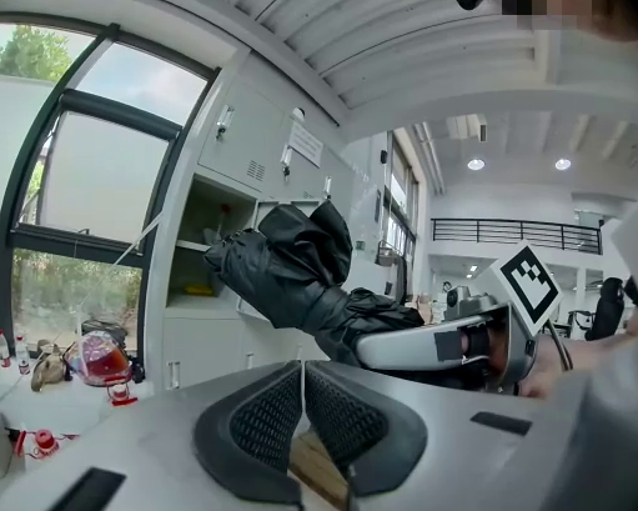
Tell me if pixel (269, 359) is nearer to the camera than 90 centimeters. Yes
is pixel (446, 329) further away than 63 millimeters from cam Yes
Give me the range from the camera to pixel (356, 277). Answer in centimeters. 109.2
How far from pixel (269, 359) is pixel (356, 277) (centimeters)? 65.0
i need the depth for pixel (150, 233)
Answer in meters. 0.829
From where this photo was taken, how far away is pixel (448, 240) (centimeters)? 573.5
